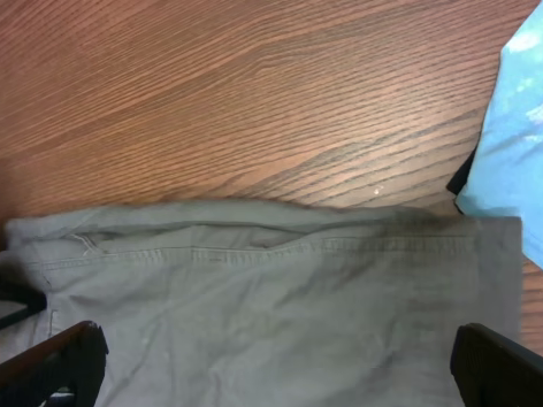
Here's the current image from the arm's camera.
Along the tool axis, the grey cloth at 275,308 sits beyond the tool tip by 18.6 centimetres.
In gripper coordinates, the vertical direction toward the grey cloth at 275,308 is down.
